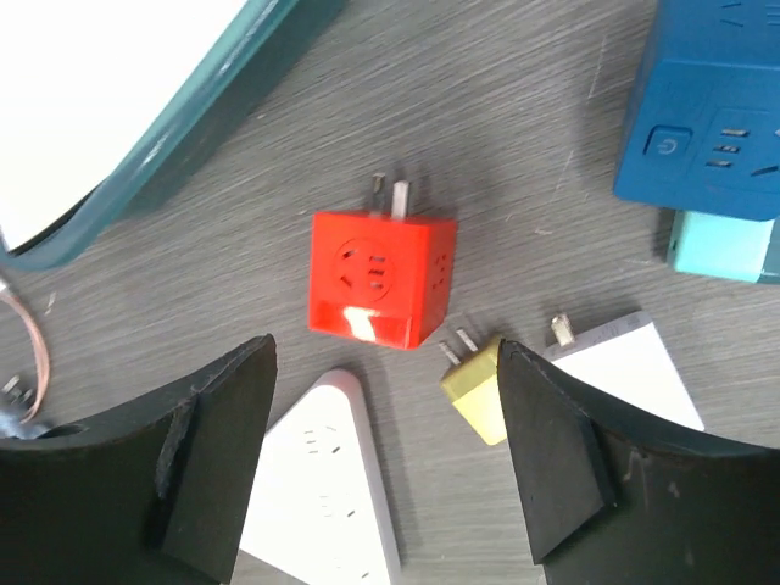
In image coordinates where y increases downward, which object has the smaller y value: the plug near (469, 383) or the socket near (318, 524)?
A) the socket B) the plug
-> B
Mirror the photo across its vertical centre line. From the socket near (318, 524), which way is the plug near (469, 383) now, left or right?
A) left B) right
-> A
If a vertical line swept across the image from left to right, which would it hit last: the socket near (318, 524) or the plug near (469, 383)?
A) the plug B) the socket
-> A
